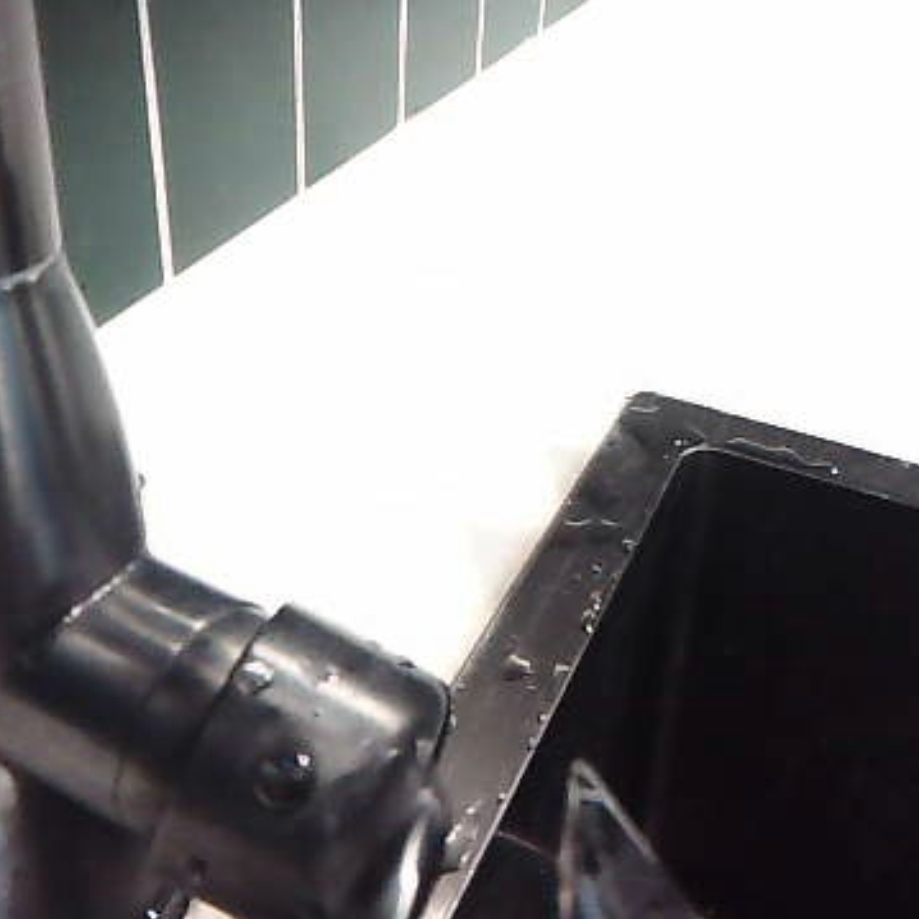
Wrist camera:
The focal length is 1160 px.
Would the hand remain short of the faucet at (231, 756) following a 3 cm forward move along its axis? yes
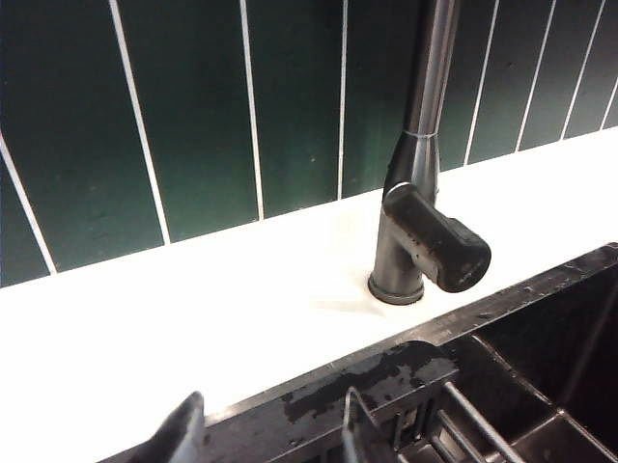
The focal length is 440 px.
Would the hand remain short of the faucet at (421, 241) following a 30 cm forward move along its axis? no
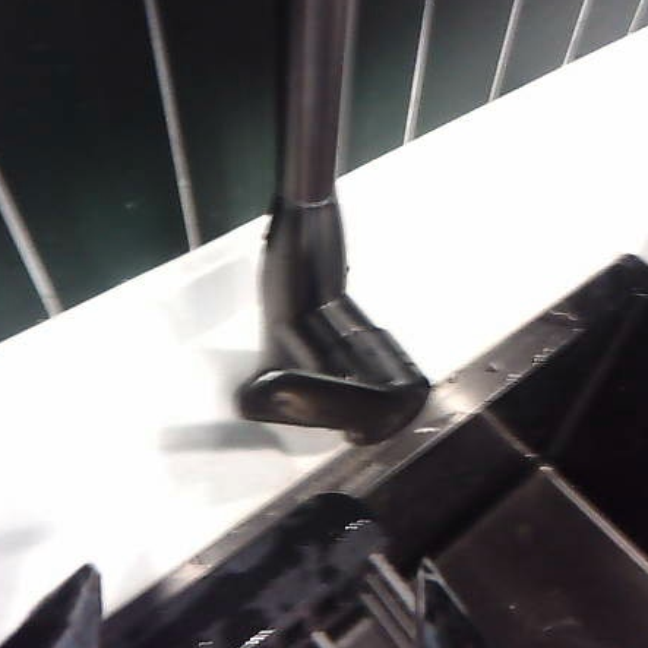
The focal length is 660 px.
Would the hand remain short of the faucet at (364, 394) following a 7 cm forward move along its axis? yes
